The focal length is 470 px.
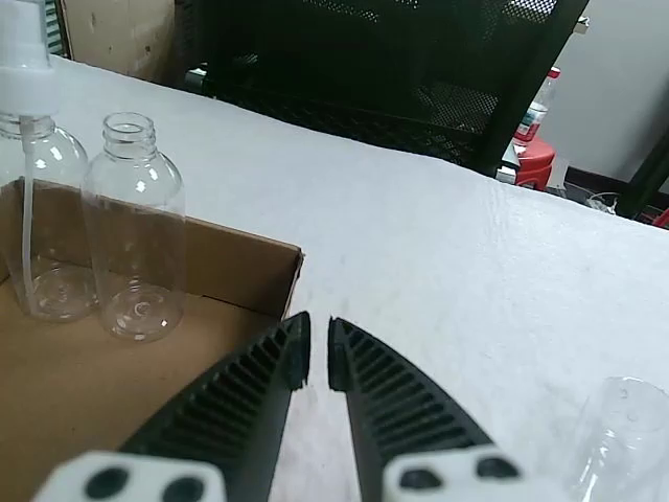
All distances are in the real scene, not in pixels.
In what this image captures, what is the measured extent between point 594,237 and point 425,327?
0.687 ft

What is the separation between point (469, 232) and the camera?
37.1cm

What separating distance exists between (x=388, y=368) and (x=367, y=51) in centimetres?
57.4

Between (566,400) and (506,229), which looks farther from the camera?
(506,229)

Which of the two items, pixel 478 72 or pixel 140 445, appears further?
pixel 478 72

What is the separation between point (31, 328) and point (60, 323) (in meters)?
0.012

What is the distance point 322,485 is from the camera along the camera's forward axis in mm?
208

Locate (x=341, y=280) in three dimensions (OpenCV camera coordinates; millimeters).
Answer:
(-2, 19, 301)

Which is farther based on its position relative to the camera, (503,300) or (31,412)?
(503,300)

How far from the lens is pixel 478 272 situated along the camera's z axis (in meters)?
0.337

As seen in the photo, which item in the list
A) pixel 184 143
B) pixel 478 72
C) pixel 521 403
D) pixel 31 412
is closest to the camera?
pixel 31 412

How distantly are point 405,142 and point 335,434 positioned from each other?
519 mm

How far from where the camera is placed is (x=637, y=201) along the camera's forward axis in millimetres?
2057

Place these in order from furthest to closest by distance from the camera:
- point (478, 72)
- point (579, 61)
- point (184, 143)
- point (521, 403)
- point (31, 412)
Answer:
point (579, 61), point (478, 72), point (184, 143), point (521, 403), point (31, 412)

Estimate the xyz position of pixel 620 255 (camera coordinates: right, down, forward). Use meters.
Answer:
(0.229, 0.004, 0.393)

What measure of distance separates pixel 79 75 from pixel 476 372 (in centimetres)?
41.5

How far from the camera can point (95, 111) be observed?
384 millimetres

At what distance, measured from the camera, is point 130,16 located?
1.157 meters

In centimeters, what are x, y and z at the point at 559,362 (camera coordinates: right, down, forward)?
(13.3, 6.8, 29.2)

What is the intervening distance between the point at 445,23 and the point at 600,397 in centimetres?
46.4

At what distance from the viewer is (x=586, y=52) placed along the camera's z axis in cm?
181.6

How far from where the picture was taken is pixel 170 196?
0.664 feet

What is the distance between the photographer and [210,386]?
9.8 cm
